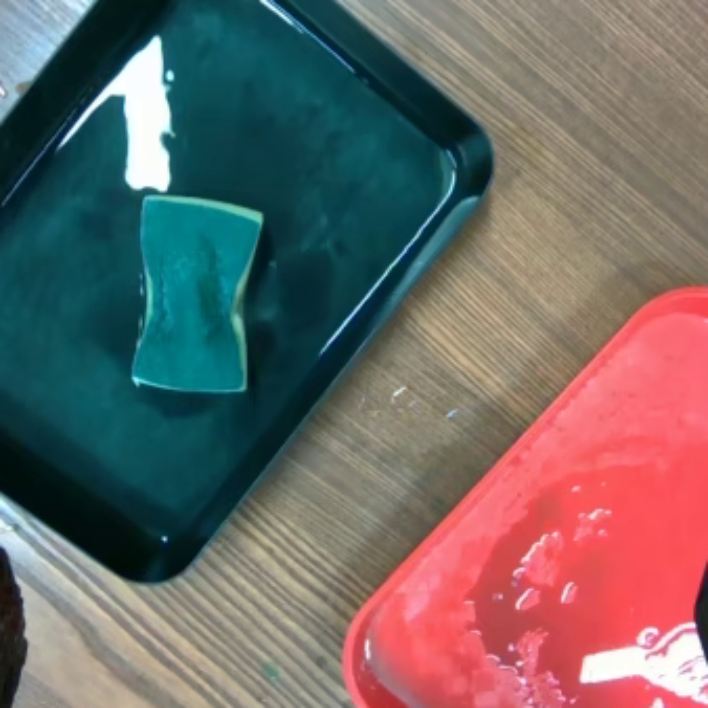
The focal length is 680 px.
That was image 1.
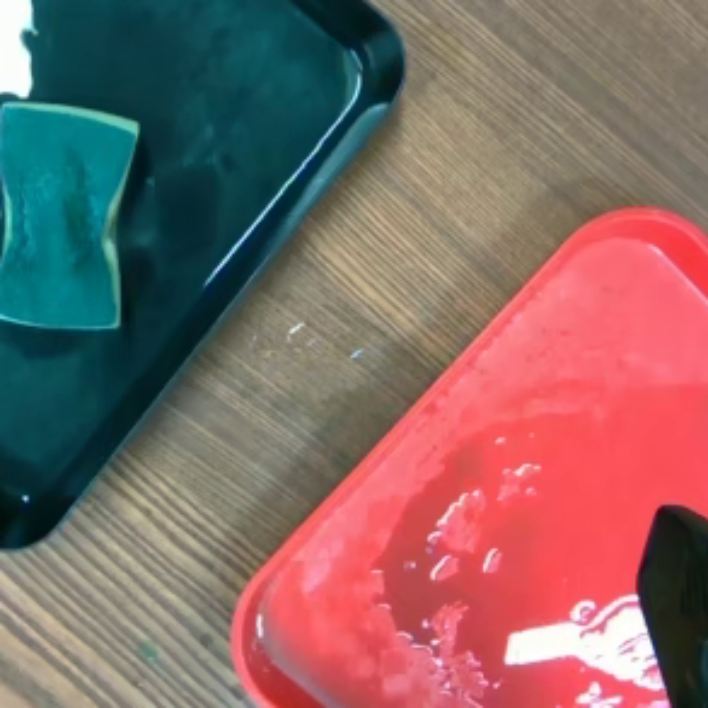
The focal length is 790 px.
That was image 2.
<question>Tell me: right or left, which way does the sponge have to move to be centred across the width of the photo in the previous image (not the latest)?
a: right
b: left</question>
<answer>a: right</answer>
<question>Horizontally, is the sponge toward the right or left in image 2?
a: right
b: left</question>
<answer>b: left</answer>
